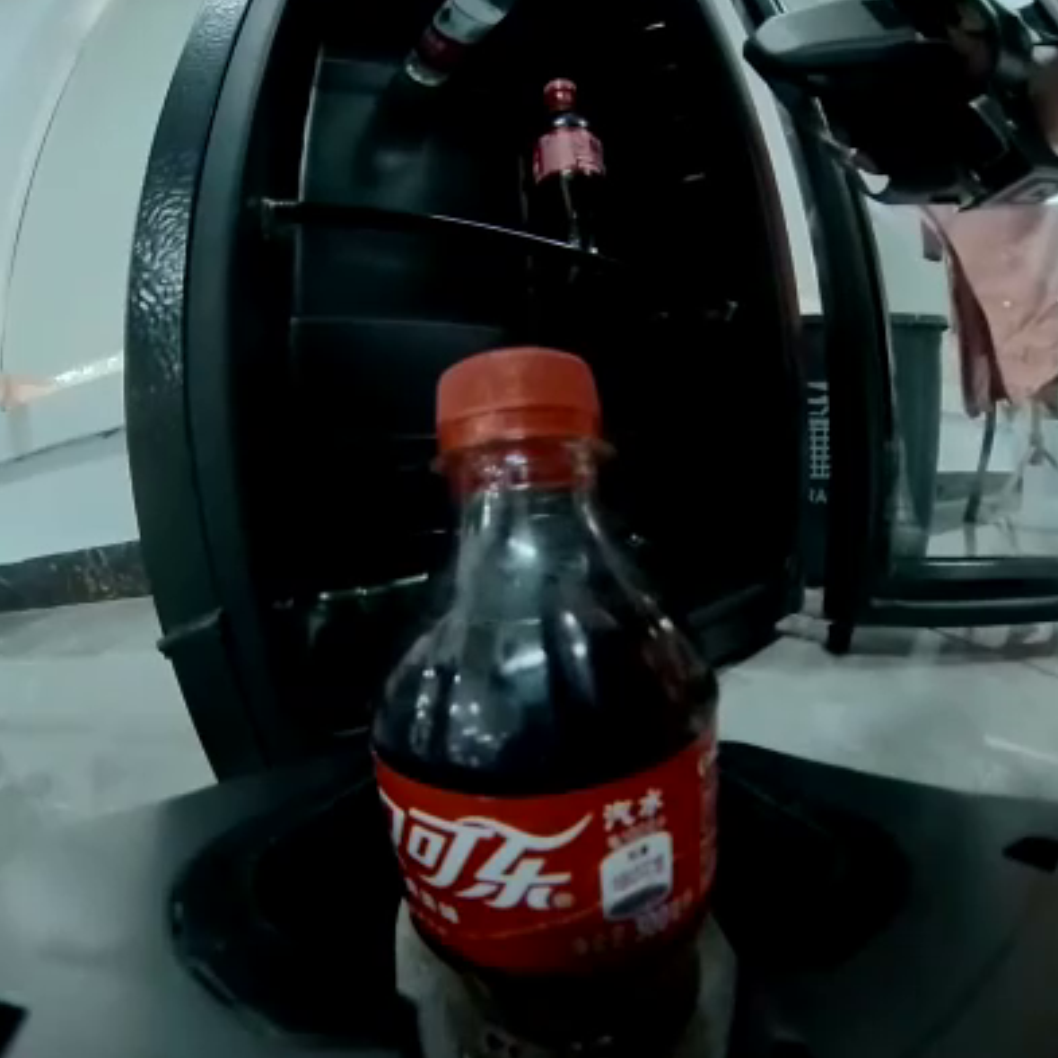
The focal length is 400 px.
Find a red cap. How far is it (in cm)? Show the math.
Position in the image: (504, 394)
Endpoints: (438, 403), (596, 388)
Apparent size = sqrt((596 - 438)^2 + (403 - 388)^2) = 159 px
Real size ≈ 4.4 cm
Distance from the camera = focal length * real size / apparent size = 400 * 4.4 / 159 = 11.1 cm
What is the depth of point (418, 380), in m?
0.286
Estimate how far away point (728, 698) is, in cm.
23.7
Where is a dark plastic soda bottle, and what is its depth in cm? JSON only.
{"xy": [545, 730], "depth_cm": 8.0}
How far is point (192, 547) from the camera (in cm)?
9.6
